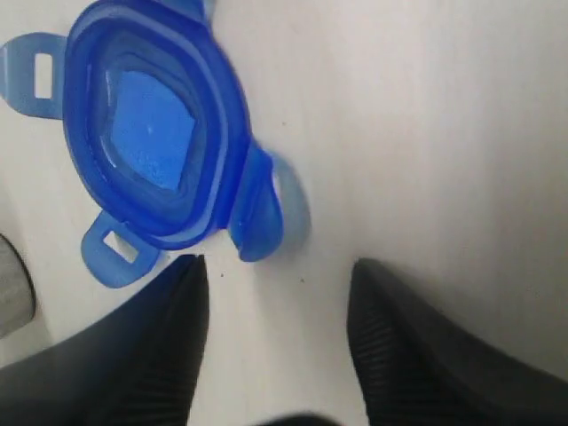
Camera distance of the lid located at column 152, row 132?
a) 10.2 cm
b) 15.1 cm
Answer: b
How far into the scene is the surface at column 78, row 270, counting from the camera?
a) 11.4 cm
b) 5.9 cm
c) 22.0 cm
Answer: c
Need to know the nearer one: the surface at column 161, row 315 or the surface at column 370, row 45.
a) the surface at column 161, row 315
b) the surface at column 370, row 45
Answer: a
What's the depth to the surface at column 115, row 133?
a) 16.2 cm
b) 5.5 cm
c) 9.5 cm
Answer: a
So how far away from us is the surface at column 236, row 83 in this picture?
a) 12.7 cm
b) 19.3 cm
Answer: a
How far is the surface at column 429, row 98 from where the picture was taken?
a) 9.9 cm
b) 6.2 cm
Answer: a
